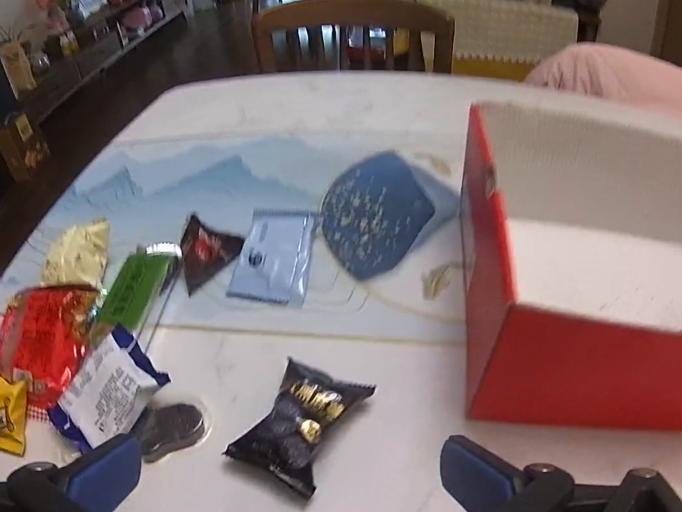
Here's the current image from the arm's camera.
Which of these two is further from the camera: the small yellow packet at <2, 414>, the red box at <622, 366>?
small yellow packet
I need the width of the light blue packet at <273, 259>. [millimetres] Digits only.
54
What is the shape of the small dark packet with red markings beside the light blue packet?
Roughly triangular
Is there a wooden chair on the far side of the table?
Yes
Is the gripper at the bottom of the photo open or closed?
Open
